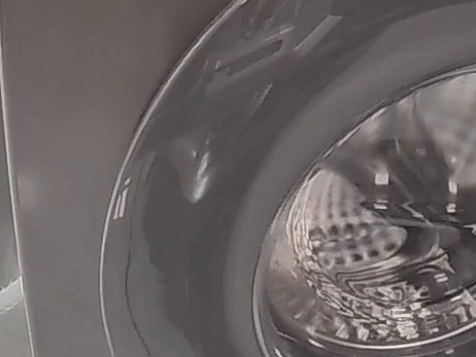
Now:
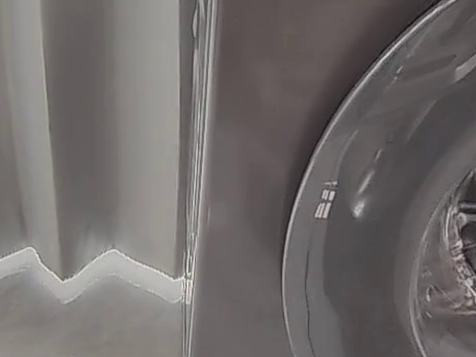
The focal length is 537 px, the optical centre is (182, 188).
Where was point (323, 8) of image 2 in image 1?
[126, 5]
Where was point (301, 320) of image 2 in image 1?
out of view
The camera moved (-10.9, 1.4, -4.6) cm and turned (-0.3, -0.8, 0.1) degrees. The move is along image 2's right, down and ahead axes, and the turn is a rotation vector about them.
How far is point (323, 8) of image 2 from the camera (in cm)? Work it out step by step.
Match in image 1: (126, 5)
Lens distortion: too large to triangulate
Estimated depth ≈ 30.9 cm
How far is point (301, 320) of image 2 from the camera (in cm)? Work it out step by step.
Match in image 1: out of view, so can't triangulate
Estimated depth ≈ 37.5 cm
